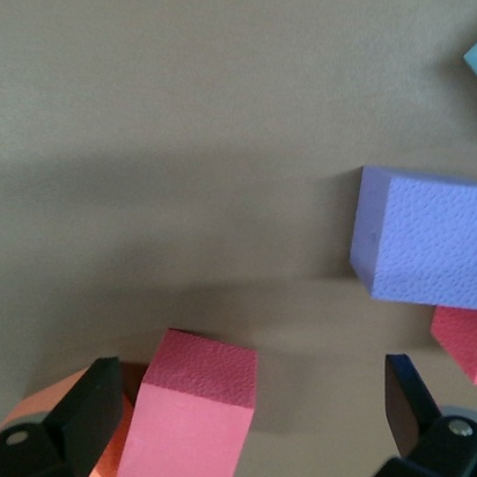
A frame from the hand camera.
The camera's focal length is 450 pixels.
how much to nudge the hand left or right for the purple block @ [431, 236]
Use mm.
82 mm to the right
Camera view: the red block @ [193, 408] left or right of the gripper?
left
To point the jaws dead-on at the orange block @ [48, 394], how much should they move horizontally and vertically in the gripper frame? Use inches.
5 in to the left and 3 in down
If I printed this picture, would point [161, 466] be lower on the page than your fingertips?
yes
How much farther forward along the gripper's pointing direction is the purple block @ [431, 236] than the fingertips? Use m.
0.05 m
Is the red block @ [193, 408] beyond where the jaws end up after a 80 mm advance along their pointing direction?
no
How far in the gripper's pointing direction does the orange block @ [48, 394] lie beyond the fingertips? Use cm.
10 cm
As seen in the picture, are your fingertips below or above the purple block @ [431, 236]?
below
